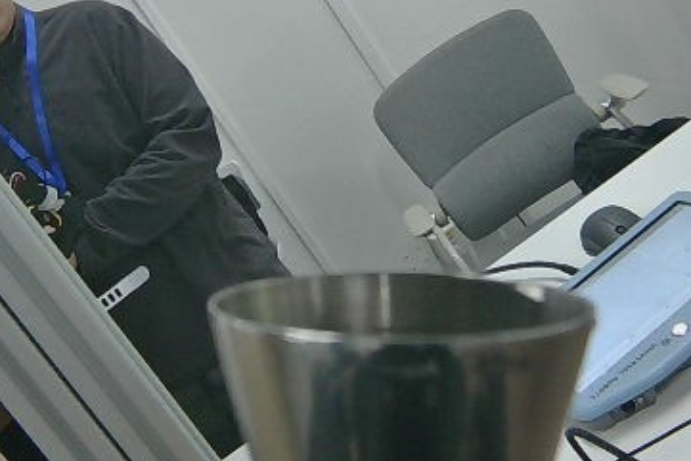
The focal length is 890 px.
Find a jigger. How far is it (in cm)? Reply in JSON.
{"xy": [401, 400], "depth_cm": 21.5}
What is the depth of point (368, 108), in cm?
243.4
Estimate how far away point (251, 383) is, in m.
0.248
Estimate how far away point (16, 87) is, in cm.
142.5
